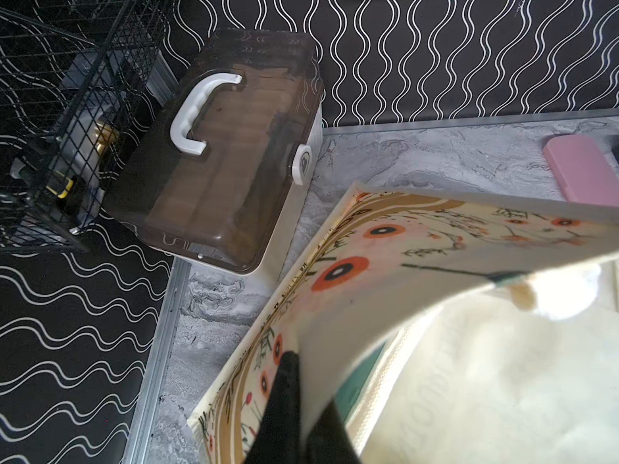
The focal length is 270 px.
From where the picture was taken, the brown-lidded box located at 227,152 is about 313 mm away.
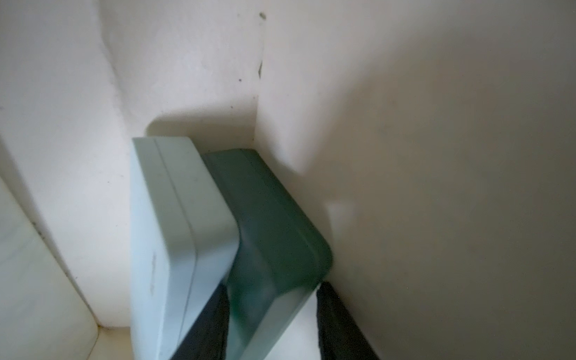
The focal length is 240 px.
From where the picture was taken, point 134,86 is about 90 mm away.
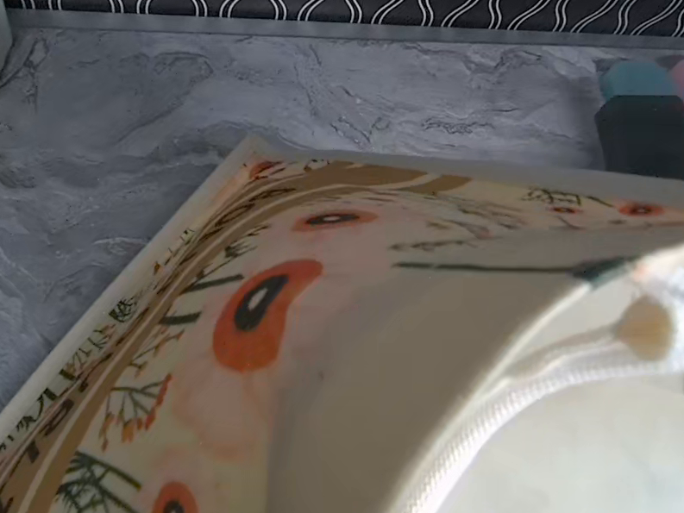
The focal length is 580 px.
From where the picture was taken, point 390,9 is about 605 mm away.
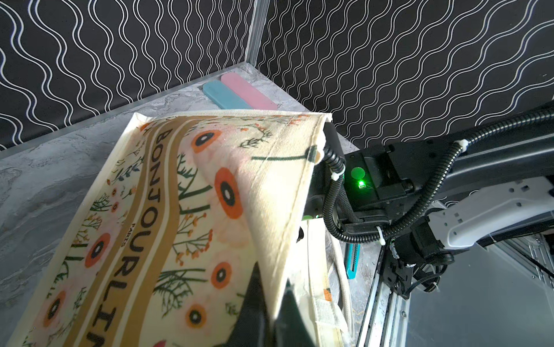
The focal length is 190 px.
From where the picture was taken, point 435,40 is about 474 mm away.
